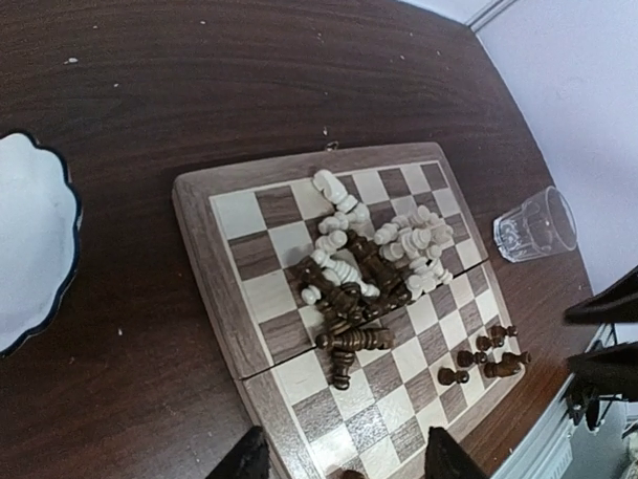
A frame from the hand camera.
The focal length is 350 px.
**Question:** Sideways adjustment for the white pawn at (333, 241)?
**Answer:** Left by 11mm

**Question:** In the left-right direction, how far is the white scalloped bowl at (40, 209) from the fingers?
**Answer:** Left by 206mm

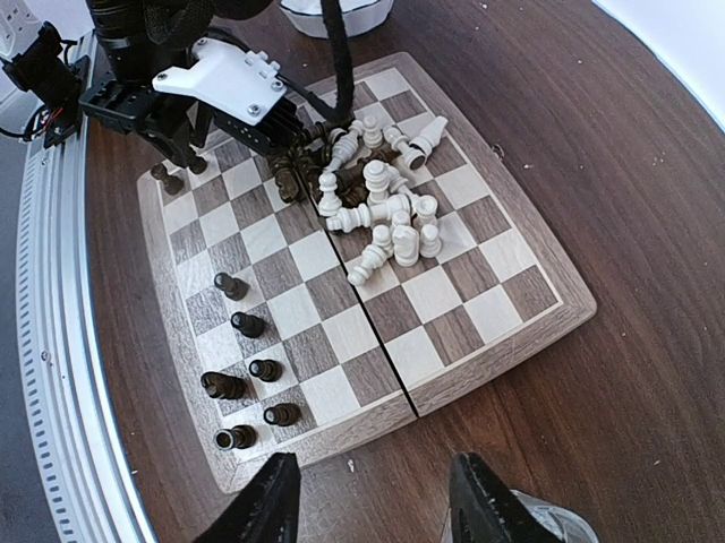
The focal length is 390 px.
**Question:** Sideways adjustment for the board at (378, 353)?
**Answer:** Right by 5mm

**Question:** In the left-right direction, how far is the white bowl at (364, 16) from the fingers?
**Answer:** Left by 7mm

